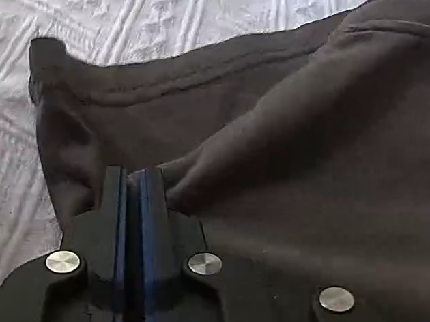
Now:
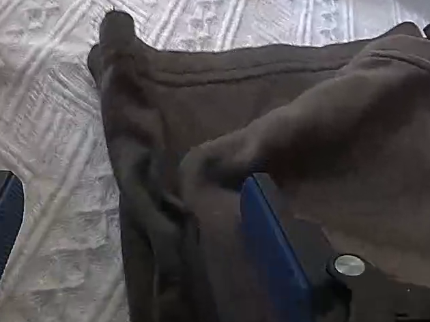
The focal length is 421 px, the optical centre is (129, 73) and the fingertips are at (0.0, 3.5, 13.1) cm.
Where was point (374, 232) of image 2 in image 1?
[366, 234]
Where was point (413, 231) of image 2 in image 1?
[415, 224]
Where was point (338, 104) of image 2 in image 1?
[310, 96]
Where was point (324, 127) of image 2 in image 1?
[296, 127]
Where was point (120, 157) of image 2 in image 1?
[66, 196]
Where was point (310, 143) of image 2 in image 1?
[281, 144]
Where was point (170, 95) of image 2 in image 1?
[119, 116]
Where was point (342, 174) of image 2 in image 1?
[327, 171]
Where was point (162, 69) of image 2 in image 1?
[108, 90]
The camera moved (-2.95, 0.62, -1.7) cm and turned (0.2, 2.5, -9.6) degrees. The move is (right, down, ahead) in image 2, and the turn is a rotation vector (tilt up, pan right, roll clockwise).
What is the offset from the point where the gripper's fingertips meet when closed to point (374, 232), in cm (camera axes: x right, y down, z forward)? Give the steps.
Match in image 1: (366, 234)
Lens distortion: too large to triangulate
Estimated depth ≈ 13.5 cm
Right of the camera ≈ 9.5 cm
Down from the camera ≈ 6.2 cm
From the fingertips = (right, down, depth) - fingertips = (9.5, 6.2, 13.5) - (0.0, 3.5, 13.1) = (9.5, 2.7, 0.4) cm
Would closing now pinch that exact spot? no
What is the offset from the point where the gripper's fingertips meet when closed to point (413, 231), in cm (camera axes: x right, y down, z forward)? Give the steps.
Match in image 1: (415, 224)
Lens distortion: too large to triangulate
Estimated depth ≈ 13.7 cm
Right of the camera ≈ 11.9 cm
Down from the camera ≈ 6.6 cm
From the fingertips = (right, down, depth) - fingertips = (11.9, 6.6, 13.7) - (0.0, 3.5, 13.1) = (11.9, 3.1, 0.6) cm
Would closing now pinch that exact spot? no
